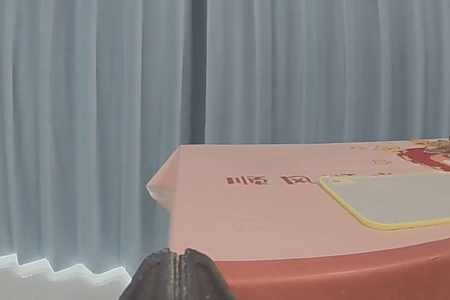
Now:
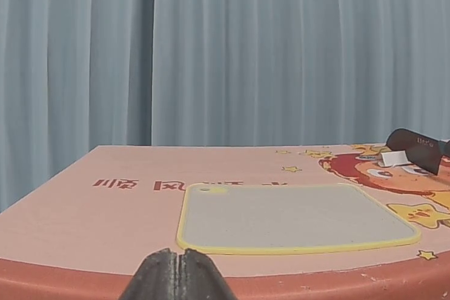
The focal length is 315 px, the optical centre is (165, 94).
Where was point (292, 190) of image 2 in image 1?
[403, 178]
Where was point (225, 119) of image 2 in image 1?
[273, 118]
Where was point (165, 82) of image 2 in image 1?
[217, 82]
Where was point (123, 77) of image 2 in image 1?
[175, 77]
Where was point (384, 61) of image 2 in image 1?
[418, 62]
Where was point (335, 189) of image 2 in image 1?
[434, 175]
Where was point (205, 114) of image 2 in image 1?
[256, 113]
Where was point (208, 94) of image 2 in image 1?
[259, 94]
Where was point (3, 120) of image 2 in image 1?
[47, 121]
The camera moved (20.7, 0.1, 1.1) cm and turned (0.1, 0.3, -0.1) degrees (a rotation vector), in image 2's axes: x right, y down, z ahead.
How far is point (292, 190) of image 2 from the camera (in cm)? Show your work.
Match in image 1: (403, 178)
Lens distortion: too large to triangulate
Depth by eye: about 42.6 cm
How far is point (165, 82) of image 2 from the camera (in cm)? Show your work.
Match in image 1: (217, 82)
Lens distortion: small
Without the rotation = (217, 82) rotated by (-0.1, -0.3, 0.1) degrees = (215, 83)
Parallax in x = 215 - 165 = 50 px
Pixels from centre = 215 - 165 = 50 px
Depth = (focal length * move right - pixels from centre * move ahead) / parallax = (315 * 20.7 - 50 * 1.1) / 50 = (6520.5 - 55) / 50 = 6465.5 / 50 = 129.3 cm
